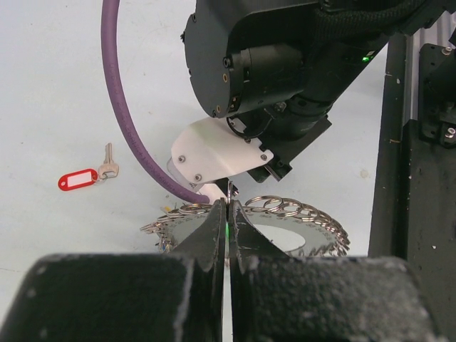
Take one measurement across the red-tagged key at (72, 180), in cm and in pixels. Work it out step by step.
True size ≈ 4.9 cm
Edges: (58, 184), (97, 175)
Apparent size = √((97 − 58)² + (184 − 175)²) = 40 px
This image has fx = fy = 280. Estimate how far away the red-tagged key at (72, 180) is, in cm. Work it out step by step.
Distance = focal length × true size / apparent size = 280 × 4.9 / 40 = 34.3 cm
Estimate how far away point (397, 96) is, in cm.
44.4
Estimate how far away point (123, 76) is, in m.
0.427
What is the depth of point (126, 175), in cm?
35.4
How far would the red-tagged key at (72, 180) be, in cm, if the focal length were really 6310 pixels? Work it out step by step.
Distance = focal length × true size / apparent size = 6310 × 4.9 / 40 = 773.0 cm
